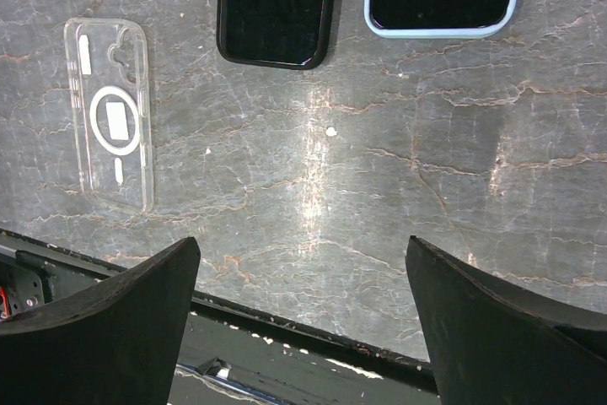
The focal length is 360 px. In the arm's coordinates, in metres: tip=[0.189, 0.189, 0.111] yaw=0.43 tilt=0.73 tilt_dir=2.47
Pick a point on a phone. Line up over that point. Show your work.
Phone: at (271, 31)
Spot straight below the gripper: (360, 194)
Offset right in the image: about -0.055 m
Offset up in the image: about 0.102 m
Image right, in the arm's axes = (cos(yaw), sin(yaw)) = (cos(0.43), sin(0.43)) = (0.909, 0.417)
Image up, in the arm's axes = (-sin(yaw), cos(yaw)) = (-0.417, 0.909)
Move = offset right * image right + offset up * image up = -0.055 * (0.909, 0.417) + 0.102 * (-0.417, 0.909) = (-0.093, 0.070) m
Goal = tip + move = (0.189, 0.189) + (-0.093, 0.070) = (0.096, 0.259) m
Length of the move = sqrt((-0.093)^2 + 0.070^2) = 0.116 m
Already lined up (within 0.02 m)? 0.116 >= 0.02, so no
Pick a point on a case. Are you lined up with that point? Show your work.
Case: at (105, 42)
Spot straight below the gripper: (360, 194)
Offset right in the image: about -0.202 m
Offset up in the image: about 0.107 m
Image right, in the arm's axes = (cos(yaw), sin(yaw)) = (cos(0.43), sin(0.43)) = (0.909, 0.417)
Image up, in the arm's axes = (-sin(yaw), cos(yaw)) = (-0.417, 0.909)
Move = offset right * image right + offset up * image up = -0.202 * (0.909, 0.417) + 0.107 * (-0.417, 0.909) = (-0.228, 0.013) m
Goal = tip + move = (0.189, 0.189) + (-0.228, 0.013) = (-0.039, 0.202) m
Length of the move = sqrt((-0.228)^2 + 0.013^2) = 0.228 m
Lined up (within 0.02 m)? 0.228 >= 0.02, so no
